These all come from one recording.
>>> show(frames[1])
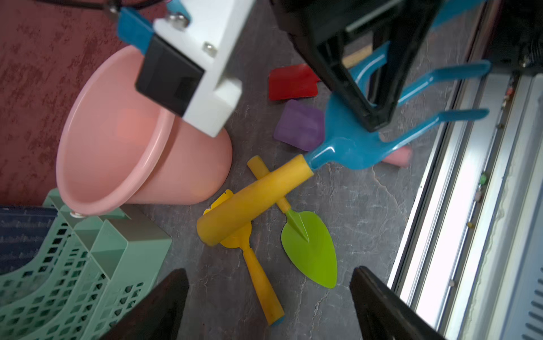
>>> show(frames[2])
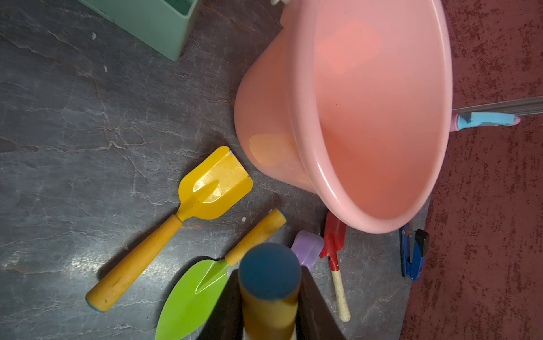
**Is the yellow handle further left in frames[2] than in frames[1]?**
yes

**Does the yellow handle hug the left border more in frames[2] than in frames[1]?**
yes

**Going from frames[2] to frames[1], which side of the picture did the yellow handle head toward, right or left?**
right

